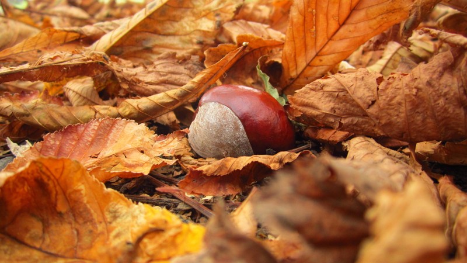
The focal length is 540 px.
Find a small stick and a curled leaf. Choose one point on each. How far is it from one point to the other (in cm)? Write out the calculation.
Small stick: pixel (181, 196), depth ≈ 15.1 cm
Curled leaf: pixel (234, 173), depth ≈ 15.4 cm
Offset in the image plane ≈ 1.6 cm
Depth offset = 15.4 - 15.1 = 0.3 cm
Total distance = √(offset in the image plane² + depth offset²) = √(1.6² + 0.3²) = 1.6 cm
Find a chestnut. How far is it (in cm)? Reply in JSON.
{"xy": [239, 123], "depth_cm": 16.7}
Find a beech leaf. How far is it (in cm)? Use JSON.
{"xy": [106, 147], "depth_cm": 16.0}
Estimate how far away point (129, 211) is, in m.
0.13
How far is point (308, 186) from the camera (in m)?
0.10
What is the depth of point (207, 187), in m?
0.15
